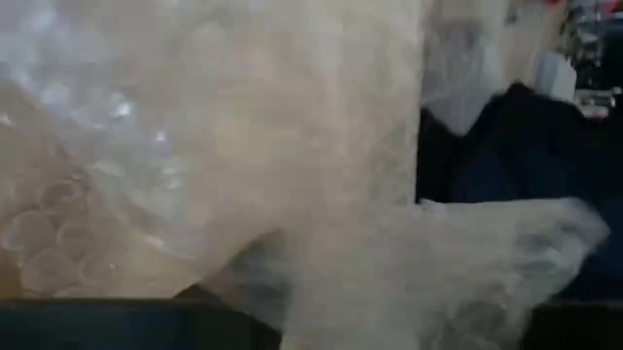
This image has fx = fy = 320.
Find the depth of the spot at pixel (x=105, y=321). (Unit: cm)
3.4 centimetres.
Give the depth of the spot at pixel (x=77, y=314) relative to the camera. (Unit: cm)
3.4 centimetres.
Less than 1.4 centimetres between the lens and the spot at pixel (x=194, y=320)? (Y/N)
N.
